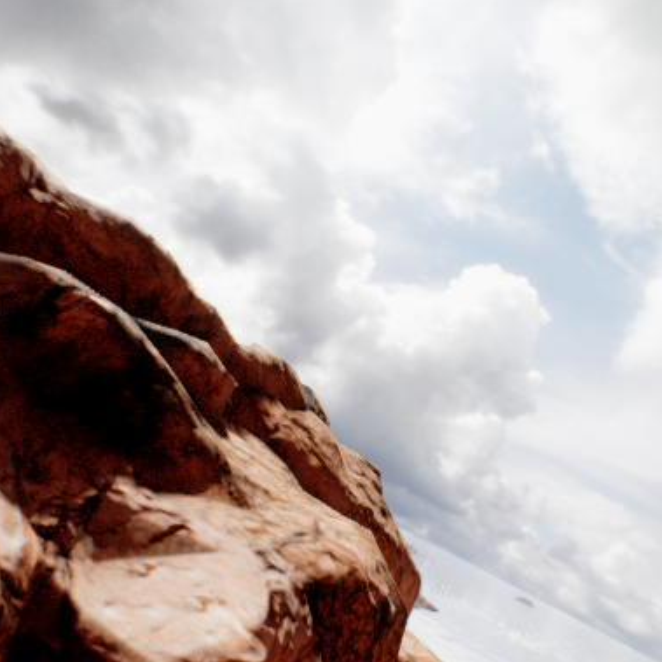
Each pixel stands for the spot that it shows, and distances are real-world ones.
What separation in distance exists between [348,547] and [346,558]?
3.06 ft

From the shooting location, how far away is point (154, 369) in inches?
863

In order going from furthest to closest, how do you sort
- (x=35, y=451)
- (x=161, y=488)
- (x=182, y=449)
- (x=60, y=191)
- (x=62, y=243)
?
(x=60, y=191), (x=62, y=243), (x=182, y=449), (x=161, y=488), (x=35, y=451)

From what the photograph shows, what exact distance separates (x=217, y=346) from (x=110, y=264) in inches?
278

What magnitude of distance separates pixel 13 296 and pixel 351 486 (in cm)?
2341

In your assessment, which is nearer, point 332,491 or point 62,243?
point 62,243

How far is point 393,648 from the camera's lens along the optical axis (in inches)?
853

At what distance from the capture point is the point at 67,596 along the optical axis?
44.4 feet

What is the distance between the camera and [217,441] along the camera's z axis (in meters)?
23.1

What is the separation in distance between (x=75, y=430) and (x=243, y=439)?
12.0 meters

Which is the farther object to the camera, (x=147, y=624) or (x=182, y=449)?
(x=182, y=449)

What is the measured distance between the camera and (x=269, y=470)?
87.4ft

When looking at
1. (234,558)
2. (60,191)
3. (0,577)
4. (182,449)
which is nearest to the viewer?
(0,577)

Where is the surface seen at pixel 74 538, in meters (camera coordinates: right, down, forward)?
(-6.72, 5.59, 15.02)

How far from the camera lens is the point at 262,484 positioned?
2360 centimetres

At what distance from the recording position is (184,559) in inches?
654

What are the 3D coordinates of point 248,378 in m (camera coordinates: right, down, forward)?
(-4.64, 2.95, 32.85)

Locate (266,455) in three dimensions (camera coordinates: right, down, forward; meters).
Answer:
(-3.34, 6.74, 29.52)

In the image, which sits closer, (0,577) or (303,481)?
(0,577)

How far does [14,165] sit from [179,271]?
751cm

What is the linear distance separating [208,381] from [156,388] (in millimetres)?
4944

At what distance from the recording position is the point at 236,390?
1233 inches

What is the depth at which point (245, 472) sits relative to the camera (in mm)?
23184
